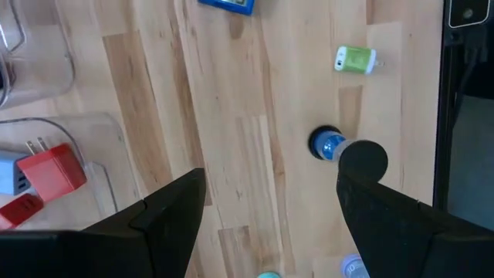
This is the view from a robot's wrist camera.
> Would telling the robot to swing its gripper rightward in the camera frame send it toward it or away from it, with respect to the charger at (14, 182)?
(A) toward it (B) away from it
(B) away from it
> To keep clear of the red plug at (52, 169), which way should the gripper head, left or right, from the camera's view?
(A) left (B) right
(B) right
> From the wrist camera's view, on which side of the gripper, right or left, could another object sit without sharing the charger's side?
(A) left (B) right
(B) right
